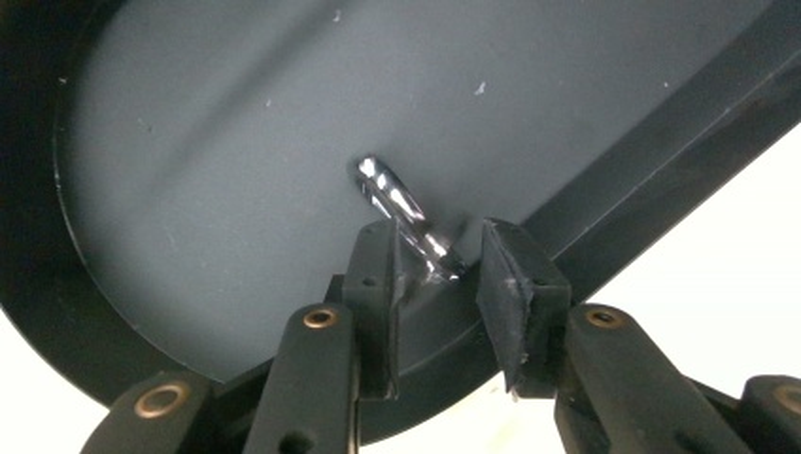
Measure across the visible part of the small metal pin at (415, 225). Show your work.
Physical size ≈ 4.7 cm
Edges: (358, 161), (460, 275)
Size in the image = √((460 − 358)² + (275 − 161)²) = 153 px
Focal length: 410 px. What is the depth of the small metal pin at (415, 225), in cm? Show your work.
Depth = focal length × physical size ÷ size in the image = 410 × 4.7 ÷ 153 = 12.6 cm
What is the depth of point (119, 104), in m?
0.122
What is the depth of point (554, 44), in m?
0.123
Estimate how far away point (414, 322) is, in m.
0.131
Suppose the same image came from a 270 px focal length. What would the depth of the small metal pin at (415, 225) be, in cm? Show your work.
Depth = focal length × physical size ÷ size in the image = 270 × 4.7 ÷ 153 = 8.3 cm
